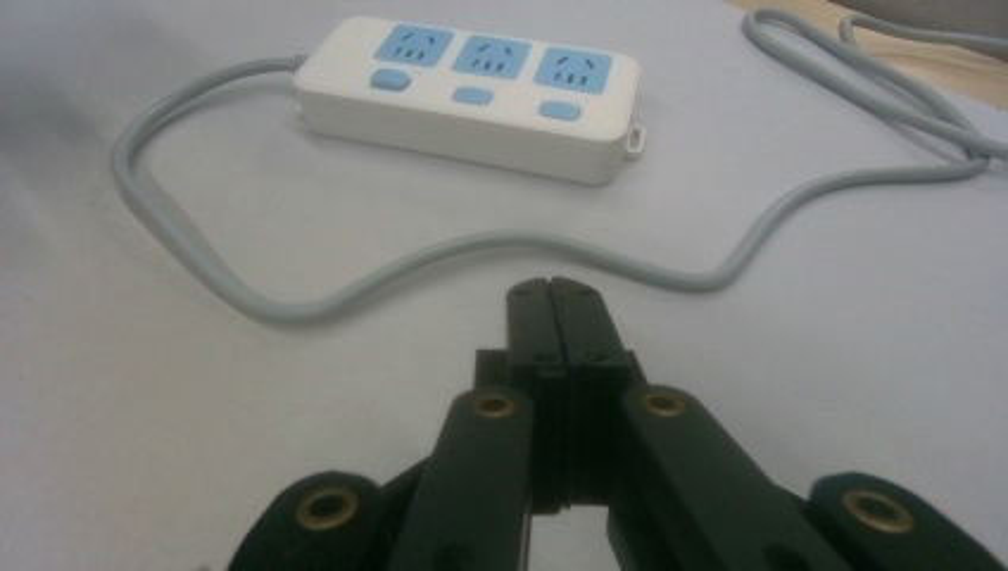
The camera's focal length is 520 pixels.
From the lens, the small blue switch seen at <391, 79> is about 24.8 cm away.
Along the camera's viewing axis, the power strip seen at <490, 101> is 24.2 cm out.
